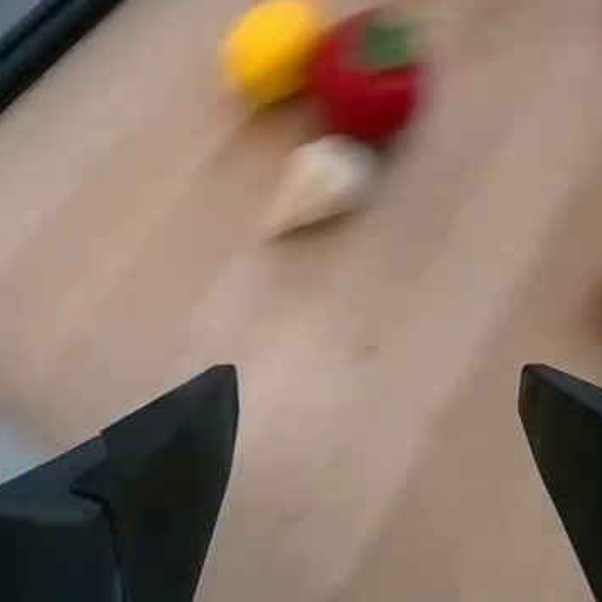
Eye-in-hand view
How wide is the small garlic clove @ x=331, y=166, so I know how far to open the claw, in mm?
41 mm
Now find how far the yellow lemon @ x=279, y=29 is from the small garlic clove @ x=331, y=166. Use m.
0.085 m
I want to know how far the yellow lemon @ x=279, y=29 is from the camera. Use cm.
29.9 cm
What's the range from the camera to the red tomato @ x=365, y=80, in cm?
28.0 cm
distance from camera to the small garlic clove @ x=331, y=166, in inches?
11.3 in
